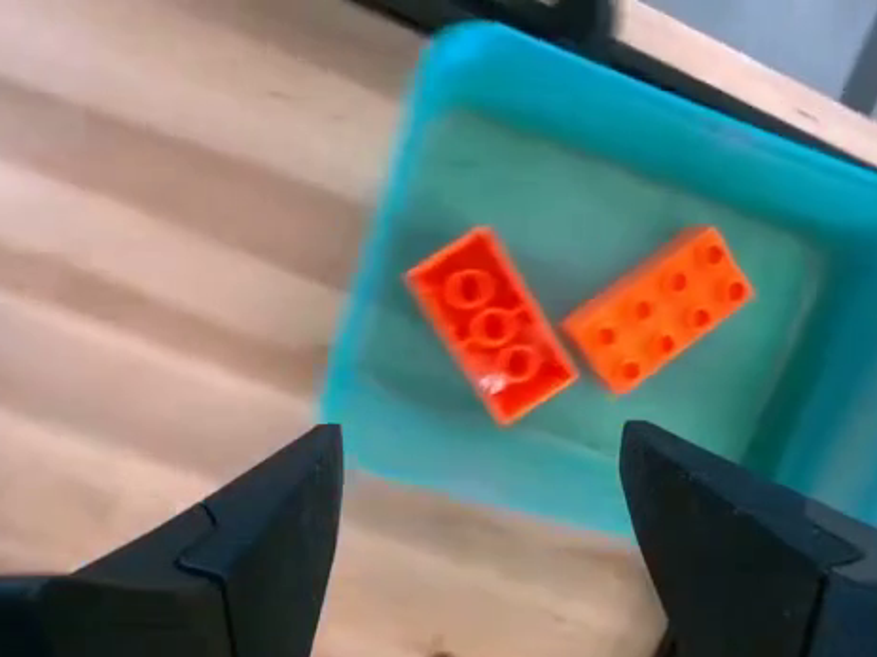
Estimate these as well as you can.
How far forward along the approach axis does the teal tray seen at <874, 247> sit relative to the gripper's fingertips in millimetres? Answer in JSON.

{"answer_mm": 124}

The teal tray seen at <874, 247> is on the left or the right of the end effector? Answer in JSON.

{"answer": "right"}

